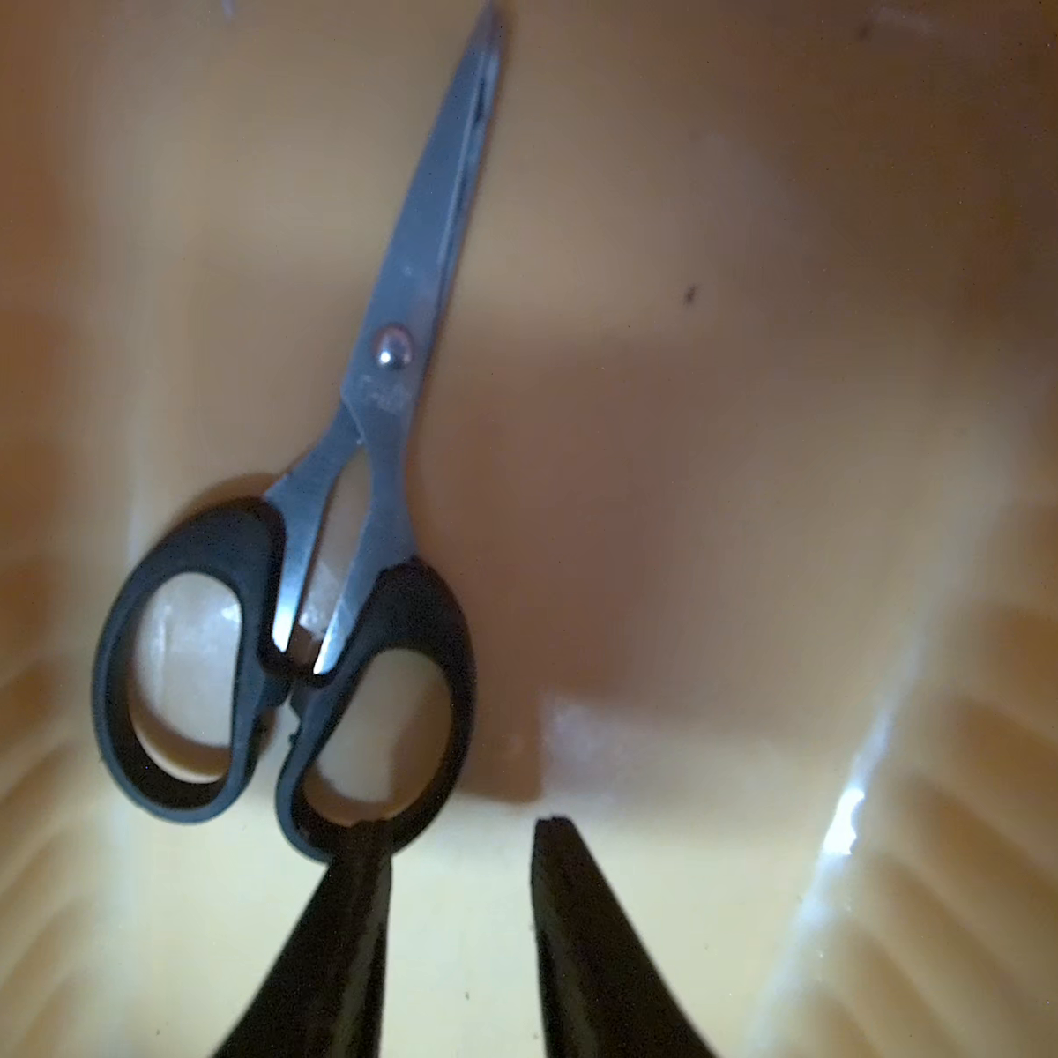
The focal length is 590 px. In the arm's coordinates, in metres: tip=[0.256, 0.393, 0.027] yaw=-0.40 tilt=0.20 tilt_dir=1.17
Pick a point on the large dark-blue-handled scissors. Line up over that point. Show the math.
Large dark-blue-handled scissors: pixel (249, 541)
Spot straight below the gripper: (458, 802)
Gap right in the image: about -0.032 m
Gap up in the image: about 0.047 m
Image right, in the arm's axes = (cos(yaw), sin(yaw)) = (cos(-0.40), sin(-0.40)) = (0.921, -0.389)
Image up, in the arm's axes = (-sin(yaw), cos(yaw)) = (0.389, 0.921)
Move = gap right * image right + gap up * image up = -0.032 * (0.921, -0.389) + 0.047 * (0.389, 0.921) = (-0.011, 0.056) m
New position = tip + move = (0.256, 0.393) + (-0.011, 0.056) = (0.245, 0.449) m
Distance to move = sqrt((-0.011)^2 + 0.056^2) = 0.057 m
Lined up already (within 0.02 m)? 0.057 >= 0.02, so no
